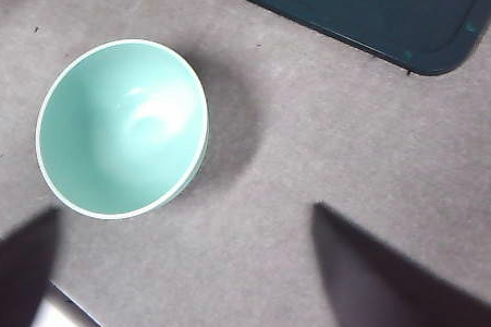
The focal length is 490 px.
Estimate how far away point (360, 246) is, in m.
0.096
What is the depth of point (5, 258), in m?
0.093
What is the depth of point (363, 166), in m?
0.316
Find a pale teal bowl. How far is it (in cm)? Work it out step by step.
Location: (122, 128)
Edges: (121, 40), (121, 217)
Span in pixels = 217 − 40 = 177 px
Physical span ≈ 12.2 cm
Depth = focal length × physical span ÷ span in pixels = 490 × 12.2 ÷ 177 = 33.8 cm
